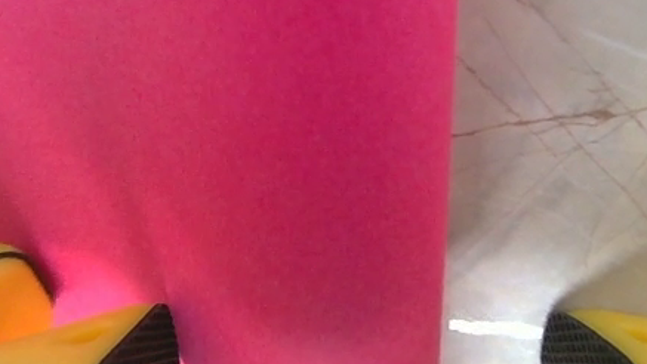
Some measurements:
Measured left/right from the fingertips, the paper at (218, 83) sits 0.02 m left.
